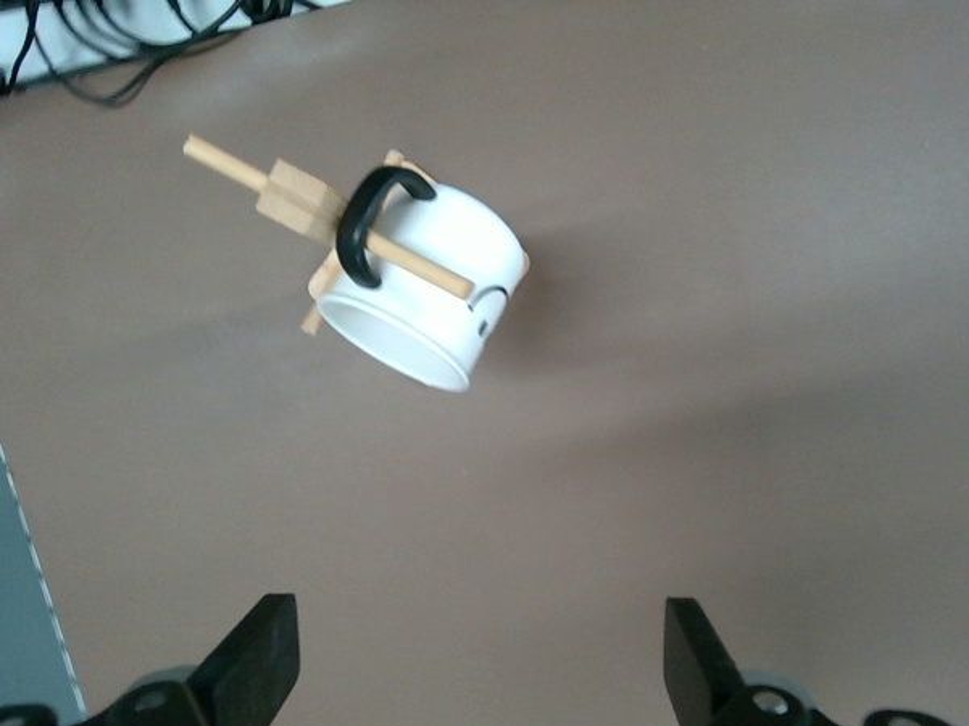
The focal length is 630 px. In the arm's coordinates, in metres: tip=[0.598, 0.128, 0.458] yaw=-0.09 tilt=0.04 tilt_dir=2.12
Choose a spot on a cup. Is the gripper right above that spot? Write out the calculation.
Cup: pixel (421, 286)
Spot straight below the gripper: (524, 432)
Error right in the image ≈ -0.043 m
Error up in the image ≈ 0.110 m
Image right, in the arm's axes = (cos(yaw), sin(yaw)) = (cos(-0.09), sin(-0.09)) = (0.996, -0.090)
Image up, in the arm's axes = (-sin(yaw), cos(yaw)) = (0.090, 0.996)
Move = error right · image right + error up · image up = -0.043 · (0.996, -0.090) + 0.110 · (0.090, 0.996) = (-0.033, 0.113) m
Target = tip + move = (0.598, 0.128) + (-0.033, 0.113) = (0.565, 0.241) m
Length of the move = √((-0.033)² + 0.113²) = 0.118 m
Lined up (within 0.02 m)? 0.118 ≥ 0.02, so no
